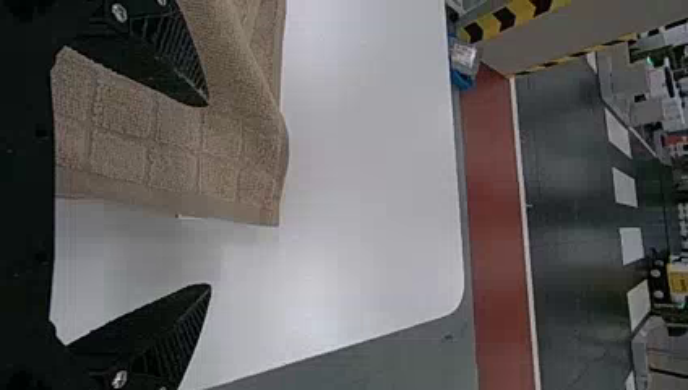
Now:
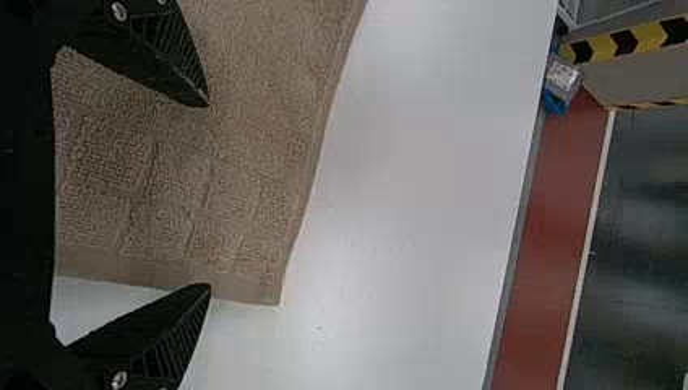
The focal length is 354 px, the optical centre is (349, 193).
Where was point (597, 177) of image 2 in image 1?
[515, 139]
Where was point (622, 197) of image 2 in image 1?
[538, 150]
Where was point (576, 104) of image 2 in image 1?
[481, 78]
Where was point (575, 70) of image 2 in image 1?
[473, 49]
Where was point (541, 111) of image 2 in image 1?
[454, 90]
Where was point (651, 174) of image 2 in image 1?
[556, 128]
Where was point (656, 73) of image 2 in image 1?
[536, 40]
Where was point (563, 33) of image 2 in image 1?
[456, 19]
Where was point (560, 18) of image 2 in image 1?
[450, 7]
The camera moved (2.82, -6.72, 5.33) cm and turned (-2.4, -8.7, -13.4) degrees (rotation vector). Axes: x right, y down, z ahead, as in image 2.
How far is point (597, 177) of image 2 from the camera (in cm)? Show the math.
In image 1: (515, 139)
Lens distortion: small
Corrected for the turn = (515, 139) rotated by (2.4, 8.7, 13.4) degrees = (598, 169)
Parallax in y = 169 - 177 = -8 px, too small to triangulate
Estimated depth ≈ 248.9 cm
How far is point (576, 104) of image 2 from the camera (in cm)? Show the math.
In image 1: (481, 78)
Lens distortion: small
Corrected for the turn = (481, 78) rotated by (2.4, 8.7, 13.4) degrees = (576, 95)
Parallax in y = 95 - 104 = -9 px, too small to triangulate
Estimated depth ≈ 220.6 cm
